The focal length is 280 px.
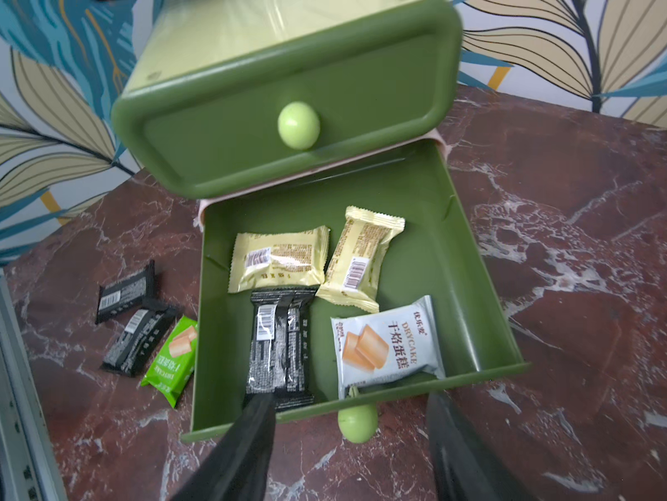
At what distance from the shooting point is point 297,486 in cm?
23.1

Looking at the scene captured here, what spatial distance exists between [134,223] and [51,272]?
129mm

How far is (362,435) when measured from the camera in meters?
0.17

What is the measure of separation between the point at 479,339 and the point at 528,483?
101 millimetres

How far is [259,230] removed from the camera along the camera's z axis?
0.27 meters

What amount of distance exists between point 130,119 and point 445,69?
18.0cm

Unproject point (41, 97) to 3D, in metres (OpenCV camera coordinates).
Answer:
(-0.464, -0.227, 0.472)

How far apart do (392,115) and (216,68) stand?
4.11 inches

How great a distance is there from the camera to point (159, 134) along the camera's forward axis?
0.559 ft

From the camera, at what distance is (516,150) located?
14.61 inches

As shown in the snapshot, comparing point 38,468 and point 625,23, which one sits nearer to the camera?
point 38,468

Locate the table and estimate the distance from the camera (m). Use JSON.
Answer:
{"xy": [605, 261], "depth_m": 0.266}

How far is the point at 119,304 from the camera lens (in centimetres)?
36.3

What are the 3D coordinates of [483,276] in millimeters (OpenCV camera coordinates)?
(104, 16, 187)

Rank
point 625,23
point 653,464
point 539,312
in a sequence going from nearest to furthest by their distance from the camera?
point 653,464 < point 539,312 < point 625,23

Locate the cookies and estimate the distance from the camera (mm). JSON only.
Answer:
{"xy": [278, 261], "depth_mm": 237}

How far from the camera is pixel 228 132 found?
178mm

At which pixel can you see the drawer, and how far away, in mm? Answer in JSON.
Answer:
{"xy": [452, 244], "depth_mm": 225}

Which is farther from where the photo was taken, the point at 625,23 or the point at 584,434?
the point at 625,23

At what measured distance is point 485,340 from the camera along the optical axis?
0.20m
